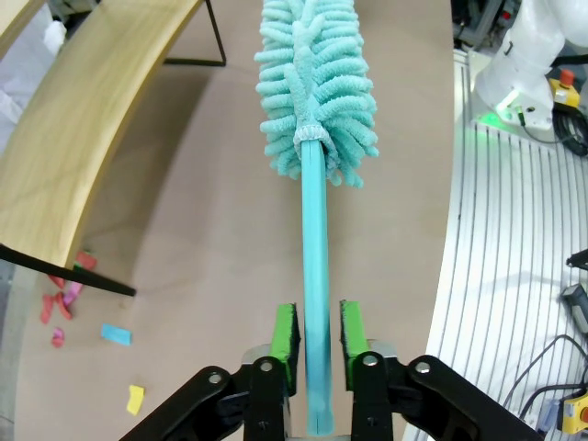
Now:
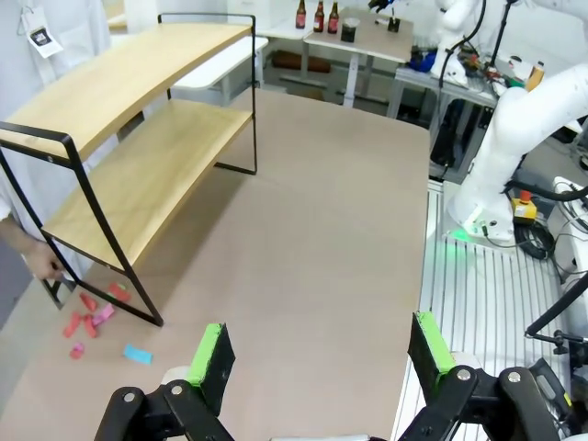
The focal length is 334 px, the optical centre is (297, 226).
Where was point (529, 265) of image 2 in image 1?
[569, 163]
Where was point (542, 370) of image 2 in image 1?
[581, 299]
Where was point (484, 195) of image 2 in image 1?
[523, 77]
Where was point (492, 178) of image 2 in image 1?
[535, 60]
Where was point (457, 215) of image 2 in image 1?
[489, 97]
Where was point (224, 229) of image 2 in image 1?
[192, 150]
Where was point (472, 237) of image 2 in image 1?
[506, 124]
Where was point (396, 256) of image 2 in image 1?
[419, 165]
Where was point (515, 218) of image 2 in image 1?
[555, 104]
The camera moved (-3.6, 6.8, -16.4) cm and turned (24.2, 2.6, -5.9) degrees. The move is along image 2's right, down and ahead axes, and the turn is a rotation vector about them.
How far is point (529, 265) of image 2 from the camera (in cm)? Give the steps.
Same point in image 1: (569, 163)
Lens distortion: too large to triangulate
Depth ≈ 79.9 cm
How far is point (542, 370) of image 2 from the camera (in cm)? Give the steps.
Same point in image 1: (581, 299)
Lens distortion: too large to triangulate
Depth ≈ 55.4 cm
